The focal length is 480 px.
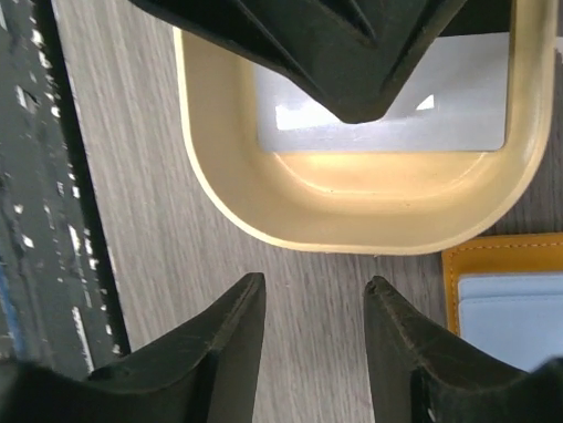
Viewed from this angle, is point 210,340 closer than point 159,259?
Yes

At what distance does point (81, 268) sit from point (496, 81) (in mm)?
196

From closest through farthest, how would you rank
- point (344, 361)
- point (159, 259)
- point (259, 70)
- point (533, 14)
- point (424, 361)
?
point (424, 361) < point (533, 14) < point (259, 70) < point (344, 361) < point (159, 259)

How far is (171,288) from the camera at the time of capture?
218 mm

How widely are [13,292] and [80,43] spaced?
5.11 inches

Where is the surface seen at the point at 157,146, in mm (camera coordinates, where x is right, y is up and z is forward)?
(-51, 27, 205)

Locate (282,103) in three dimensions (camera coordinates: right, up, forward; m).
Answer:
(0.001, 0.038, 0.172)

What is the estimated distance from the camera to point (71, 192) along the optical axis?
22.6cm

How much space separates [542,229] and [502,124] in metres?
0.04

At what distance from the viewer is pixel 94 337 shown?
0.24 m

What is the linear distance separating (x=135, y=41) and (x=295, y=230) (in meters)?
0.10

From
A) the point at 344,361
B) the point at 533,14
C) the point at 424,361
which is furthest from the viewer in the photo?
the point at 344,361

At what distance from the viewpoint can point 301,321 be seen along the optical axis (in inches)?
7.77

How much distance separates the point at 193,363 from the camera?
0.08 metres

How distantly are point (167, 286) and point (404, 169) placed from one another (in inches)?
4.66

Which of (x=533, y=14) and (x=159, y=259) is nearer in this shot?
(x=533, y=14)

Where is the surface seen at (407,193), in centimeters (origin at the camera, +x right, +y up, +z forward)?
(4.5, 0.6, 16.5)

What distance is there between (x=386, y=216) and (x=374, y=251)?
0.03m

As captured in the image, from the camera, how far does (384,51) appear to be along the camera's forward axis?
10.0cm

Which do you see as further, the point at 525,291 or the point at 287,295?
the point at 287,295

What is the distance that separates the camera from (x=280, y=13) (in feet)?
0.32

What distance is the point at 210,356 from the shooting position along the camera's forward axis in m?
0.08

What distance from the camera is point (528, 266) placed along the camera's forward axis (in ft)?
0.51
